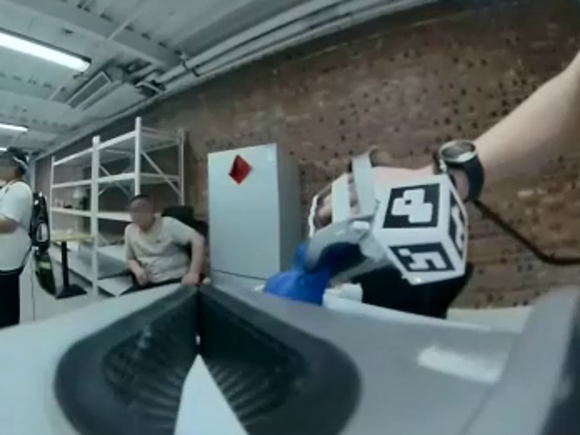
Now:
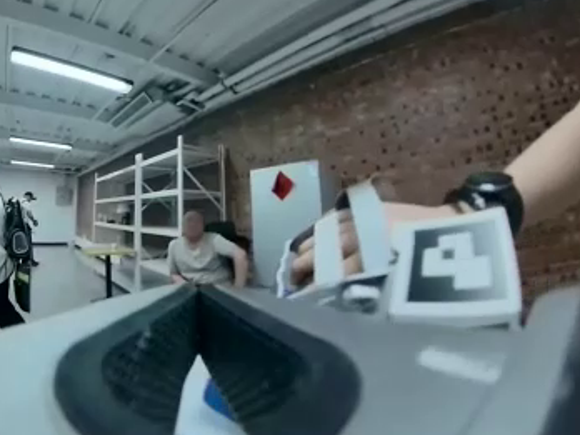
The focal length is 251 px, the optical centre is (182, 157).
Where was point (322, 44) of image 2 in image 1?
[286, 29]
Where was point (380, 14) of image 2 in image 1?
[347, 2]
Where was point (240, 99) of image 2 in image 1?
[202, 82]
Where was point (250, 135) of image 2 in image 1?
[210, 119]
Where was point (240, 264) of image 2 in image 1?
[198, 248]
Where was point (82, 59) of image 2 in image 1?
[38, 34]
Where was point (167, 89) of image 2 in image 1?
[127, 69]
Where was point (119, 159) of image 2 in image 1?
[77, 142]
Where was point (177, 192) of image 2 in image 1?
[134, 176]
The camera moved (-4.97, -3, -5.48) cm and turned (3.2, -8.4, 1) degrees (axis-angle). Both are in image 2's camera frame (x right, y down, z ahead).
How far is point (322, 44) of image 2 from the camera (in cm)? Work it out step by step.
Same point in image 1: (286, 29)
Lens distortion: too large to triangulate
Depth by eye ≈ 164.4 cm
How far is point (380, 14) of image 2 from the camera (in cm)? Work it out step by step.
Same point in image 1: (347, 2)
Lens distortion: too large to triangulate
Depth by eye ≈ 127.3 cm
